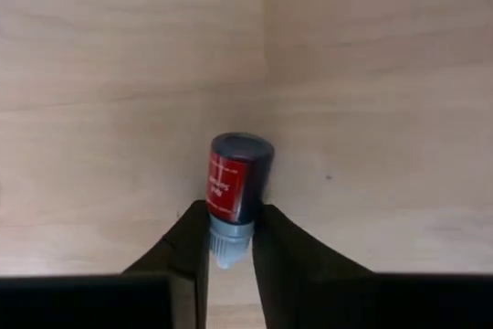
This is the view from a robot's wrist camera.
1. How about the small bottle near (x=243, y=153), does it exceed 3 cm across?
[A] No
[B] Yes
[A]
